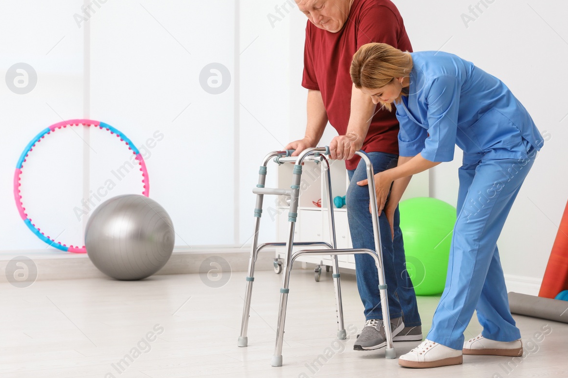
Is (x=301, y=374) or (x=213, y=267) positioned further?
(x=213, y=267)

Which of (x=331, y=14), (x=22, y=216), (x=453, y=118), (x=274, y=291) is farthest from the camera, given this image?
(x=22, y=216)

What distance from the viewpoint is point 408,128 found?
2.37 m

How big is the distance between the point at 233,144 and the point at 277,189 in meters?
3.79

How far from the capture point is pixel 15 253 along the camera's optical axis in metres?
5.35

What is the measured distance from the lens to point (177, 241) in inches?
234

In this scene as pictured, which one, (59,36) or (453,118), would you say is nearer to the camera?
(453,118)

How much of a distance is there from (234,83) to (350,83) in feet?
11.8

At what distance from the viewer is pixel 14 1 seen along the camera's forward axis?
5455 millimetres

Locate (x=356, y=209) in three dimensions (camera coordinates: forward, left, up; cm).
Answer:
(259, -27, -8)

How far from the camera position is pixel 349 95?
2.67 metres

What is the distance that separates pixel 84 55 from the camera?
5.65 metres

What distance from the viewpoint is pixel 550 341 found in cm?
276

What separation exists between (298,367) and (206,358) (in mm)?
377

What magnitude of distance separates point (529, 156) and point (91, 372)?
164cm

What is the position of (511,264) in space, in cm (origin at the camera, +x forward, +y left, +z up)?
(404, -134, -45)

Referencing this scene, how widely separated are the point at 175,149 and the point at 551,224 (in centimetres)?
330

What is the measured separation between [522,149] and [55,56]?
4.33m

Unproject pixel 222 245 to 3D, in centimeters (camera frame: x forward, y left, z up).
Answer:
(605, 53, -49)

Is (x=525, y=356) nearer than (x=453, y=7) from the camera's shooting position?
Yes

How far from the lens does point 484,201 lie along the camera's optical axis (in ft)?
7.34

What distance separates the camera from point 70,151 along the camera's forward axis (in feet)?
18.4

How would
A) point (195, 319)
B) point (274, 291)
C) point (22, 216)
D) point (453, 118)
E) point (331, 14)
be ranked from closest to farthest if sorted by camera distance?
point (453, 118)
point (331, 14)
point (195, 319)
point (274, 291)
point (22, 216)
